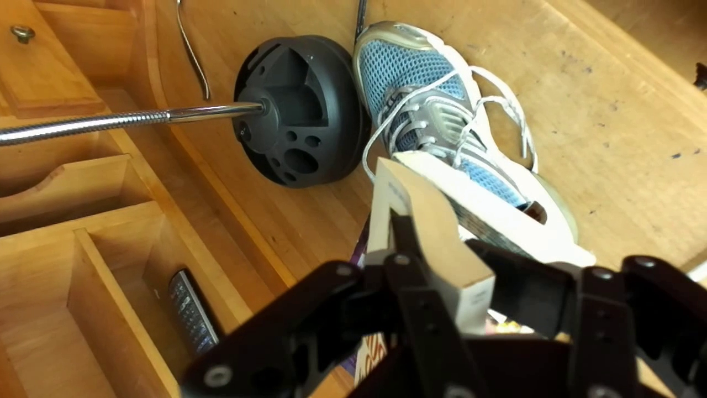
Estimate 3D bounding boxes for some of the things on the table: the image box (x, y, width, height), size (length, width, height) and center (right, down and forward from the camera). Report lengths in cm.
1. blue white running shoe: [354, 22, 223, 219], [23.6, 9.4, 9.9], [8.4, -5.2, 33.4] cm

